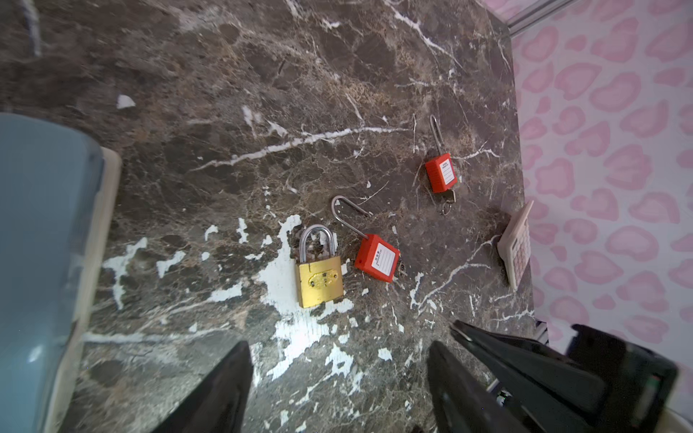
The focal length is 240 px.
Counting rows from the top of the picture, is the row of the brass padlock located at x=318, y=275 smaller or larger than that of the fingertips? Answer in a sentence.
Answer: The row number is smaller for the brass padlock located at x=318, y=275.
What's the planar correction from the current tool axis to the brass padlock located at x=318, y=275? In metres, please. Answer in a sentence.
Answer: It's 0.015 metres left and 0.065 metres down in the gripper's frame.
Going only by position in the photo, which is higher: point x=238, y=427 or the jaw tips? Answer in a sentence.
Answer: The jaw tips are higher in the photo.
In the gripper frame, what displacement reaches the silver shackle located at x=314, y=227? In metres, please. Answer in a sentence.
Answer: The gripper should go 0.020 metres left, 0.029 metres down and 0.148 metres forward.
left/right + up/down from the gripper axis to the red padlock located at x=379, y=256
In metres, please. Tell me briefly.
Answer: You'd move 0.051 metres right and 0.074 metres down.
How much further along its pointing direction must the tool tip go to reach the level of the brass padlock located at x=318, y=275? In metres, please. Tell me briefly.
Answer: Looks like 0.124 metres.
